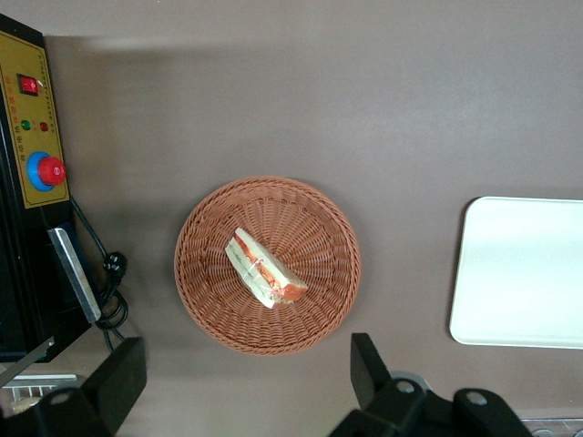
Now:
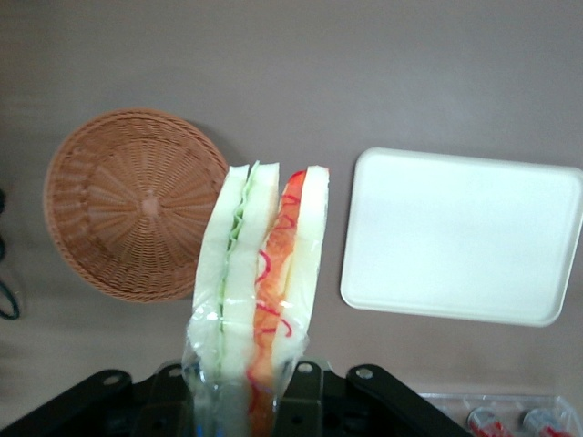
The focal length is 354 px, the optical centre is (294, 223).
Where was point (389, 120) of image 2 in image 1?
[497, 167]
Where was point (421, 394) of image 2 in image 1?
[525, 419]
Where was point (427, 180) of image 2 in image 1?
[533, 222]
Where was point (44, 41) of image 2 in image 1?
[160, 112]
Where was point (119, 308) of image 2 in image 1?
[237, 356]
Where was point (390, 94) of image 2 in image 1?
[498, 142]
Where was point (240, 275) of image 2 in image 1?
out of view
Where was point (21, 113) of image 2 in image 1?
[139, 181]
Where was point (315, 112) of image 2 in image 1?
[425, 164]
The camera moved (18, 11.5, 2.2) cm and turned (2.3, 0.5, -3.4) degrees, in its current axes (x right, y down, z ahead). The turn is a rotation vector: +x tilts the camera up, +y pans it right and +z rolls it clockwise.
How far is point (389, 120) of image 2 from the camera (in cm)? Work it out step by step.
Same point in image 1: (497, 167)
Lens distortion: small
Corrected for the turn = (497, 167) rotated by (-2.3, -0.5, 3.4) degrees = (494, 194)
Disparity in x = 494 - 389 = 105 px
Pixels from centre = 494 - 294 = 200 px
Depth = (focal length * move right - pixels from centre * move ahead) / disparity = (354 * 18 - 200 * 2.2) / 105 = (6372 - 440) / 105 = 5932 / 105 = 56.5 cm
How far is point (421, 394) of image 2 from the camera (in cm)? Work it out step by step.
Same point in image 1: (525, 419)
Lens distortion: small
Corrected for the turn = (525, 419) rotated by (-2.3, -0.5, 3.4) degrees = (514, 450)
Disparity in x = 514 - 421 = 93 px
Pixels from centre = 514 - 294 = 220 px
Depth = (focal length * move right - pixels from centre * move ahead) / disparity = (354 * 18 - 220 * 2.2) / 93 = (6372 - 484) / 93 = 5888 / 93 = 63.3 cm
